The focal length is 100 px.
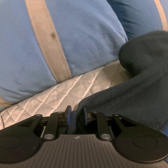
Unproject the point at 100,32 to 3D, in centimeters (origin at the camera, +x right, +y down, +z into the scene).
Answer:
(3.6, -11.1, 18.6)

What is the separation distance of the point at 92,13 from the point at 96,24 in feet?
0.09

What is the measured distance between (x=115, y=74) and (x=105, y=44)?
0.248 ft

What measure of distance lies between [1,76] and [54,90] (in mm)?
131

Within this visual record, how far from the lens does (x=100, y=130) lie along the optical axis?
0.07 m

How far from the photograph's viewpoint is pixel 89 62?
0.693 ft

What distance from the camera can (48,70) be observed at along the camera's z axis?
186 mm

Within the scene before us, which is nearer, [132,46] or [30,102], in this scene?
[132,46]

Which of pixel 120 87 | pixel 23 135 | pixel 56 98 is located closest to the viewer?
pixel 23 135

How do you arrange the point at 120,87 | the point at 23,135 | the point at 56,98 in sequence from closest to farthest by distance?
1. the point at 23,135
2. the point at 120,87
3. the point at 56,98

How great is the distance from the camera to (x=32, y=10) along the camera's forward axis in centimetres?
13.2

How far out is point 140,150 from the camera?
0.133 feet

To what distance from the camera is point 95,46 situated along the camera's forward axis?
197mm

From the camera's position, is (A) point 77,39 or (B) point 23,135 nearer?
(B) point 23,135

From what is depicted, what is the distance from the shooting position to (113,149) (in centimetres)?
4.7

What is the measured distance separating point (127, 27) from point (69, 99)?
0.23 meters

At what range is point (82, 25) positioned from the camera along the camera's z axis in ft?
0.56

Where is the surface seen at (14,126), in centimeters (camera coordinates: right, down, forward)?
(-5.6, 3.5, 5.9)

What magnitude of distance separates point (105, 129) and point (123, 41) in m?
0.21

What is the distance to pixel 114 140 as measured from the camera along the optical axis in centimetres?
5.5

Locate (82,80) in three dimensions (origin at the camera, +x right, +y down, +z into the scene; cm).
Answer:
(-0.4, -0.7, 22.6)

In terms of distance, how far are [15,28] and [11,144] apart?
198mm
